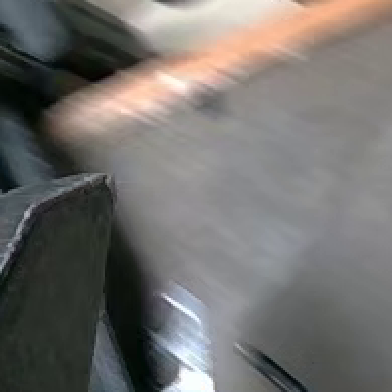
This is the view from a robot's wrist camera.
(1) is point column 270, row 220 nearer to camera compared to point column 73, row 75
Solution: yes
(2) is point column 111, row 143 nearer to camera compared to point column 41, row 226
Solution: no
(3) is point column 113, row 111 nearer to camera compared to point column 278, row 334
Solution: no
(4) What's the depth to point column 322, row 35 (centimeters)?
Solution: 14.9 centimeters
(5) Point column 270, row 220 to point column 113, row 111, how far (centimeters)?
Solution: 4.4 centimeters
